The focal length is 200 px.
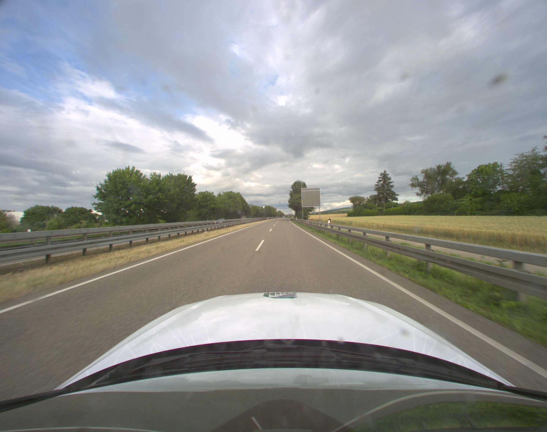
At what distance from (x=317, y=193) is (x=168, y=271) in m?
36.0

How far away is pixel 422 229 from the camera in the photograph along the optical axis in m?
19.5

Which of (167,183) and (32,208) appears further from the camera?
(32,208)

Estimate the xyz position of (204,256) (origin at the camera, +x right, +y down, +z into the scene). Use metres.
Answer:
(-2.76, 1.58, 7.79)

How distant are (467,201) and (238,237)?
149 feet

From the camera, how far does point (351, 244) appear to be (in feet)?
33.2

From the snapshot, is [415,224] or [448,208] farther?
[448,208]

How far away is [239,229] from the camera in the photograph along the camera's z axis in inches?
927

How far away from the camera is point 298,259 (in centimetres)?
711

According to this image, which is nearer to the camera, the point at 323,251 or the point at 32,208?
the point at 323,251

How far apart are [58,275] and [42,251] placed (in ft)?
8.71

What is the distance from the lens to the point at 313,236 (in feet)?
48.7

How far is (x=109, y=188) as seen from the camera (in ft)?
88.7

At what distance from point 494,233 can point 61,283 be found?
2064 cm

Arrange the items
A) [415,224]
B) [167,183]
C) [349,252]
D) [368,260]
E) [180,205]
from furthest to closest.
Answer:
[180,205]
[167,183]
[415,224]
[349,252]
[368,260]

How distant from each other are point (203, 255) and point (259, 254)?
217 centimetres

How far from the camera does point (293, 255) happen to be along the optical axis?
7804mm

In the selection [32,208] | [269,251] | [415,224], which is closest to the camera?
[269,251]

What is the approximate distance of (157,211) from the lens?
1428 inches

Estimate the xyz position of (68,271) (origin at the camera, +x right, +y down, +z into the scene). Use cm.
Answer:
(-583, 157, 570)

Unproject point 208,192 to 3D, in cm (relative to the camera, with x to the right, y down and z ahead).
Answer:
(-2162, -697, 6411)

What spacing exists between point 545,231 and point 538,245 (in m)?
1.37

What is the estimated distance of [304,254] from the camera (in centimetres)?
809
